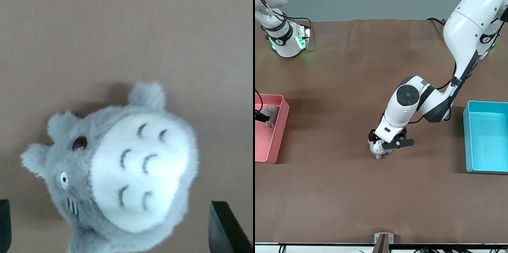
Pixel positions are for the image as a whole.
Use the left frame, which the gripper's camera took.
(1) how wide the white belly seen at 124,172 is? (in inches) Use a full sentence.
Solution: To grasp the white belly seen at 124,172, the gripper must open about 1.9 inches.
